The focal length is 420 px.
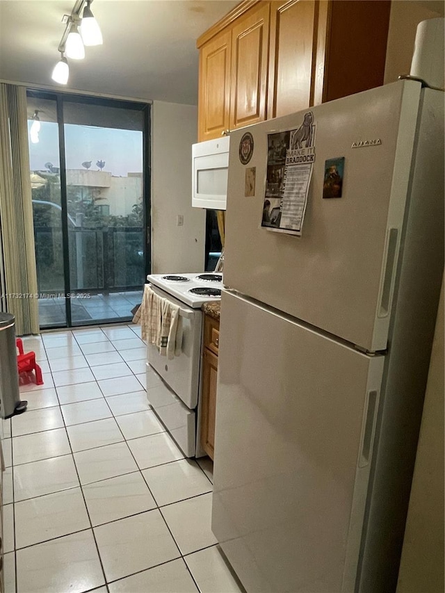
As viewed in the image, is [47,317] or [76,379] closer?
[76,379]

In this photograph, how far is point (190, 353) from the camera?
2.16 m

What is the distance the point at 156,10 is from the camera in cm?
221

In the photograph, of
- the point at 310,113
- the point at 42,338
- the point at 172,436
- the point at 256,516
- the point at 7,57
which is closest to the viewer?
the point at 310,113

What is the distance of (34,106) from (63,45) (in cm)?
153

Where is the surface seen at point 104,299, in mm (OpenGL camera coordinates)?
(-1310, -31, -4668)

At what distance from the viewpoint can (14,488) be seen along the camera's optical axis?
2.06 m

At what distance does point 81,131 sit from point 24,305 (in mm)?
1810

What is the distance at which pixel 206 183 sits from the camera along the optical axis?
2.42 m

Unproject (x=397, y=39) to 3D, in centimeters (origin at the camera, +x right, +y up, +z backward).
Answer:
(65, 95, -155)

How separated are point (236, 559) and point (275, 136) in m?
1.48

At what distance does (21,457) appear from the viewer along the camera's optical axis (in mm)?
2305

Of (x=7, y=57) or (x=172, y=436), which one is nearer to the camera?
(x=172, y=436)

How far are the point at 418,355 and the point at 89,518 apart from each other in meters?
1.64

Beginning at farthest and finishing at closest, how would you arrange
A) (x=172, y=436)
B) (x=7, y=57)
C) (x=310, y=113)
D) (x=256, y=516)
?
1. (x=7, y=57)
2. (x=172, y=436)
3. (x=256, y=516)
4. (x=310, y=113)

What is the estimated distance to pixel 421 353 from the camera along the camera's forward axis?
3.26 ft

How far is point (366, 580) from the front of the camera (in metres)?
1.07

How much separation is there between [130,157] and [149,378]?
264cm

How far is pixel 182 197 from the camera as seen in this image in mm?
4598

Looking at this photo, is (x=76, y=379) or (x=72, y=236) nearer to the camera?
(x=76, y=379)

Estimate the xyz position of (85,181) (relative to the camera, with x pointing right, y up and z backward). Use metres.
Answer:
(-1.40, 1.18, -4.29)

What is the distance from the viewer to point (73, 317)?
4.54 m

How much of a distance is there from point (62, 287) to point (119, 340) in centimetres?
87
